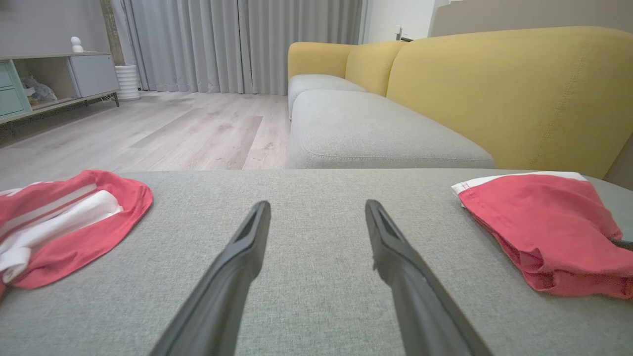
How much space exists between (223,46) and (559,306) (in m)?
3.777

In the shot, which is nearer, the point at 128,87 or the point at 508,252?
the point at 508,252

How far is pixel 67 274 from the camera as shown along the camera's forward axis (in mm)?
195

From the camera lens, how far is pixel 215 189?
330 millimetres

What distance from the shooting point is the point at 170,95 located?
2961 mm

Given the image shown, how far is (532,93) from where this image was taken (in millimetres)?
618

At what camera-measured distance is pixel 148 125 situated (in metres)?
1.846

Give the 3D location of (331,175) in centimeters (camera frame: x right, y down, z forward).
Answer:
(2.4, -2.1, 39.2)

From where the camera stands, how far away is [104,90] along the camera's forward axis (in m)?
2.099

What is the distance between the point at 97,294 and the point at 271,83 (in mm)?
3589

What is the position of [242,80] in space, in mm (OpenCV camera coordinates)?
(-1022, -1503, 3314)

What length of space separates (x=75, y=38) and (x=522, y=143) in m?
3.210

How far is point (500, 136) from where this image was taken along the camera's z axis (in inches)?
28.01

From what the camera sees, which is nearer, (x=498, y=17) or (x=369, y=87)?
(x=498, y=17)

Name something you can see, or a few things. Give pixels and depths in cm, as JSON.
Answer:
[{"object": "yellow sofa", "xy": [494, 89], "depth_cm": 73.6}, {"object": "low cabinet", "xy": [60, 79], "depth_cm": 177.5}, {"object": "garment", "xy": [539, 222], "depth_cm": 22.3}]

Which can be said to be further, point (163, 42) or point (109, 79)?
point (163, 42)

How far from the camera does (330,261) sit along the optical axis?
0.729 feet

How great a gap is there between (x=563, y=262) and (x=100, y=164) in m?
1.672
